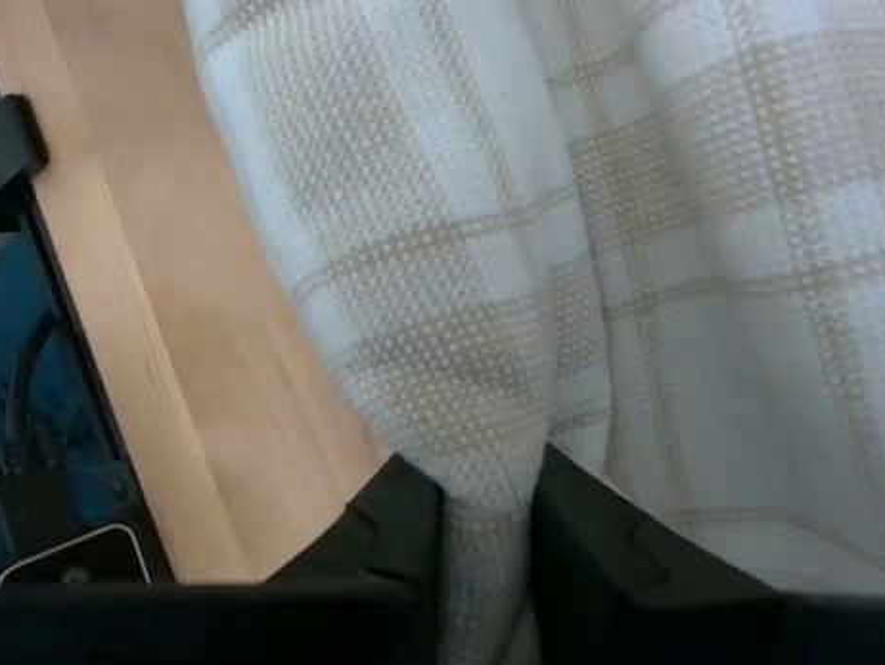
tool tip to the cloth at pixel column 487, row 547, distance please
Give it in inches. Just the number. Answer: 1.1
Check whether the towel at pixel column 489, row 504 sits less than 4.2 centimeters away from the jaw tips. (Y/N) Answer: Y
